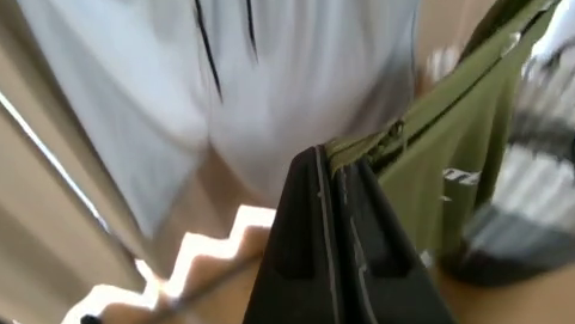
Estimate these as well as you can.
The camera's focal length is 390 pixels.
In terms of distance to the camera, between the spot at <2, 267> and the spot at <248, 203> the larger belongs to the spot at <248, 203>.
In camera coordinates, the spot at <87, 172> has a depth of 648 millimeters.
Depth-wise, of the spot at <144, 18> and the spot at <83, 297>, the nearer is the spot at <144, 18>.
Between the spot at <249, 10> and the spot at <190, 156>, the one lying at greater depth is the spot at <190, 156>.
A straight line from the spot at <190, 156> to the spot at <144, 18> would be 306 millimeters long.
